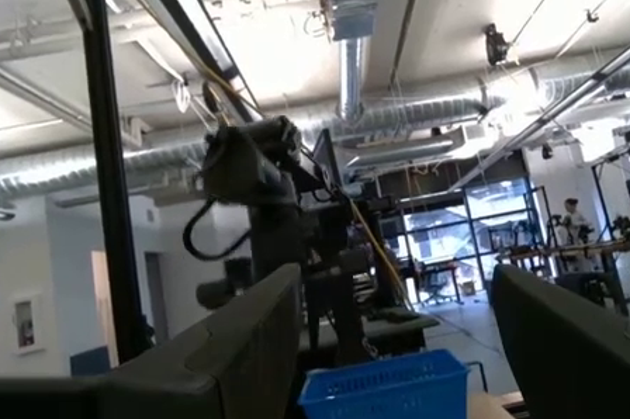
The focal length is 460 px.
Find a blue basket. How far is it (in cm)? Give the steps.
Pixel: (384, 405)
Edges: (308, 418), (466, 391)
Apparent size = sqrt((466 - 308)^2 + (418 - 391)^2) = 160 px
True size ≈ 14.3 cm
Distance from the camera = focal length * true size / apparent size = 460 * 14.3 / 160 = 41.1 cm
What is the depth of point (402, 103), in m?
4.46
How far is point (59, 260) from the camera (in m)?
4.54
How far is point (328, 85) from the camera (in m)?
4.17
